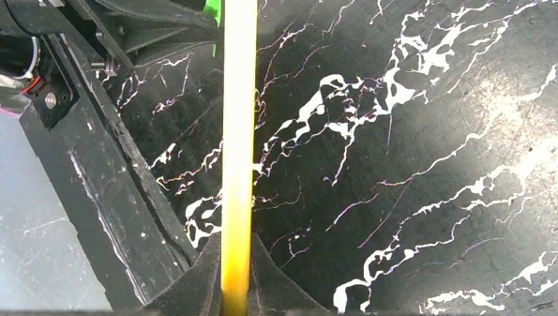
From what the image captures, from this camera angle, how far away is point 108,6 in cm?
22.6

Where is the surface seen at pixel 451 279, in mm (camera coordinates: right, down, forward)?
(127, 91, 308)

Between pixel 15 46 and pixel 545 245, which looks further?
pixel 15 46

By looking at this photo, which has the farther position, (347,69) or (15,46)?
(15,46)

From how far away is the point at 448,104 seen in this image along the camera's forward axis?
31.0 centimetres

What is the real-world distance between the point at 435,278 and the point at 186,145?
255 mm

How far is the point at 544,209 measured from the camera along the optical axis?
285 millimetres

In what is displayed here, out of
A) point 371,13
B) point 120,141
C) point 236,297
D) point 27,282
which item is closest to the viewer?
point 236,297

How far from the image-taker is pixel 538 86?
0.29 metres

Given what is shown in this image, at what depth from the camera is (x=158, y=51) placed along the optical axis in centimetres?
29.8

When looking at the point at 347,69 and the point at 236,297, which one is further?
the point at 347,69

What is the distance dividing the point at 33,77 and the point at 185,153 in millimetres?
256

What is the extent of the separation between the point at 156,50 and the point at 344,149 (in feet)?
0.55

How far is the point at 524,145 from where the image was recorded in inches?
11.42

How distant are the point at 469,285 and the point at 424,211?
2.42 inches

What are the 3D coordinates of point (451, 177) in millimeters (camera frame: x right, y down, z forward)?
(125, 15, 308)

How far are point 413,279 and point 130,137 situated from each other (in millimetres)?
322

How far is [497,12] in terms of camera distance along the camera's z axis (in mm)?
298

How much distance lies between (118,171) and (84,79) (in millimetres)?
123

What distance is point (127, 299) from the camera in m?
0.45

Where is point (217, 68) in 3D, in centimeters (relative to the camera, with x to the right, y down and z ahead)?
(-6.0, -8.5, 39.3)

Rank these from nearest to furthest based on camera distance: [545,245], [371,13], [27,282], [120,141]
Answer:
1. [545,245]
2. [371,13]
3. [120,141]
4. [27,282]

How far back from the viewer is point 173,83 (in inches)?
16.38
